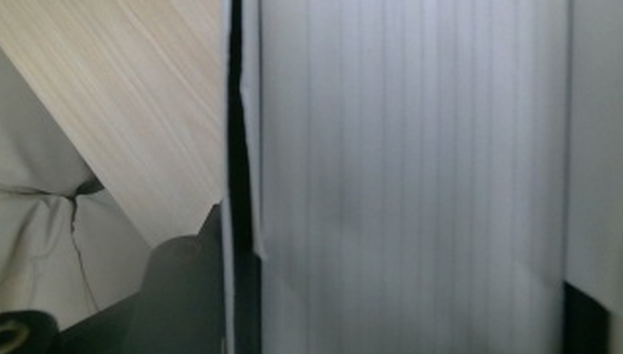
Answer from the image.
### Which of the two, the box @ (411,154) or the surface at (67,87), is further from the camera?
the surface at (67,87)

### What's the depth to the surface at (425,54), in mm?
about 65 millimeters

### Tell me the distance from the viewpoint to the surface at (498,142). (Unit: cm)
about 7 centimeters

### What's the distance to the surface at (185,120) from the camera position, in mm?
about 274 millimeters

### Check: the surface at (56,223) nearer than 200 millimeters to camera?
no

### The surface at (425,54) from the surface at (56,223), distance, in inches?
about 17 inches

